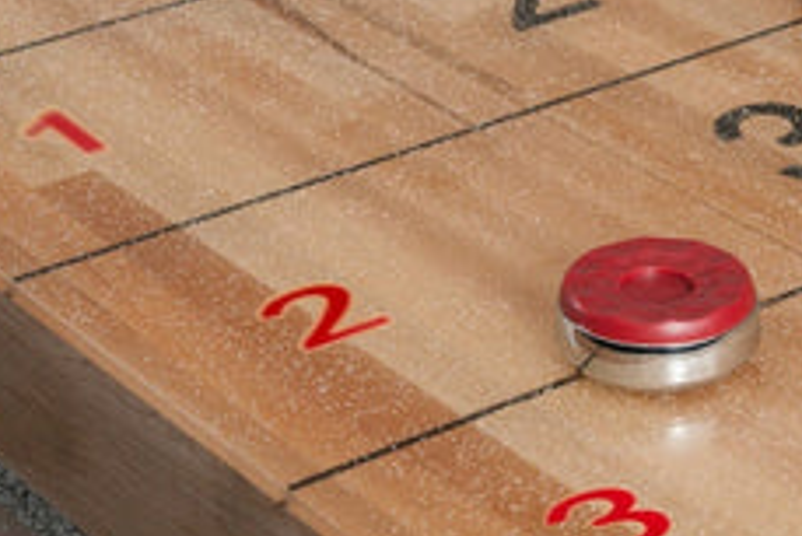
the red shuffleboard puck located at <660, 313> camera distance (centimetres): 126.6
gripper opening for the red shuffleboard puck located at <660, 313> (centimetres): 5.7
